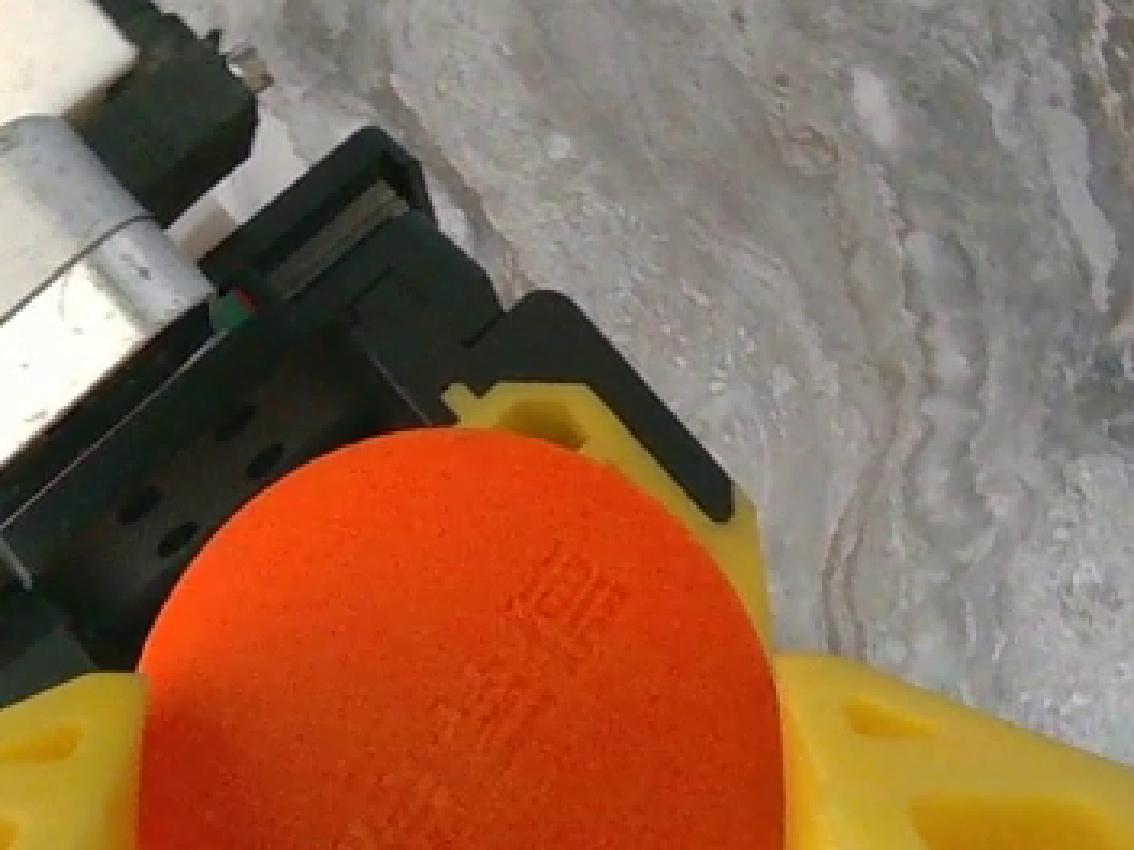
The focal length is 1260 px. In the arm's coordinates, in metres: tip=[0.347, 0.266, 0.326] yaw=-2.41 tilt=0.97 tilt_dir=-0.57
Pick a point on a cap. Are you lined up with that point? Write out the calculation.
Cap: pixel (455, 726)
Where the gripper would land if lowered vertically: (456, 735)
Error right in the image ≈ 0.003 m
Error up in the image ≈ 0.000 m
Image right, in the arm's axes = (cos(yaw), sin(yaw)) = (cos(-2.41), sin(-2.41)) = (-0.744, -0.668)
Image up, in the arm's axes = (-sin(yaw), cos(yaw)) = (0.668, -0.744)
Move = error right × image right + error up × image up = 0.003 × (-0.744, -0.668) + 0.000 × (0.668, -0.744) = (-0.002, -0.002) m
Target = tip + move = (0.347, 0.266) + (-0.002, -0.002) = (0.345, 0.264) m
Distance to move = √((-0.002)² + (-0.002)²) = 0.003 m
Lined up (within 0.02 m)? 0.003 < 0.02, so yes
